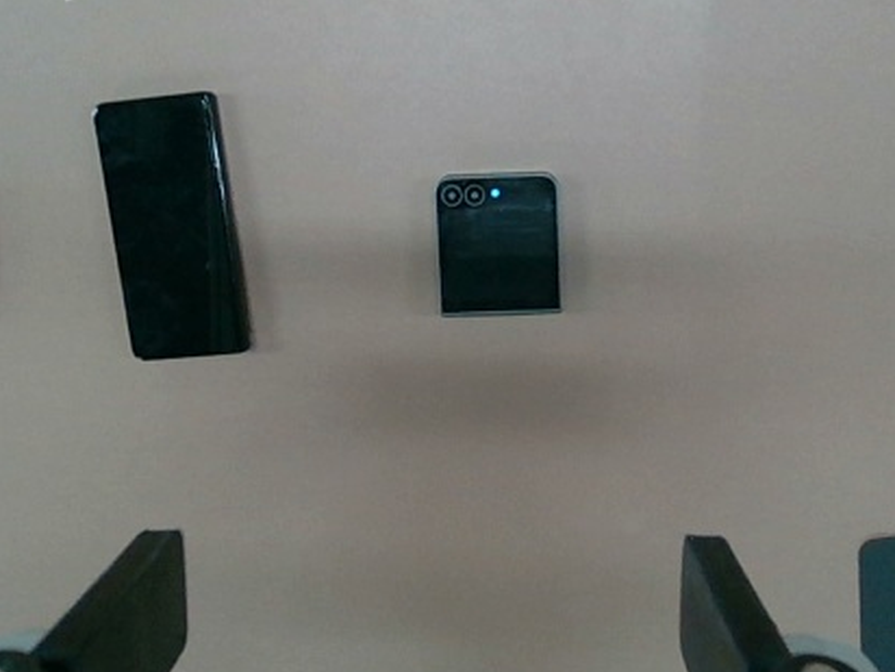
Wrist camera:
In the end effector's frame, what is the left/right and up/down move toward the slim black phone at (161, 144)? Reply in plain English. -> Go 18.2 centimeters to the left and 8.6 centimeters up.
Along the approach direction, how far is the slim black phone at (161, 144) past the fingertips? Reply in plain English. -> Approx. 33.7 centimeters.
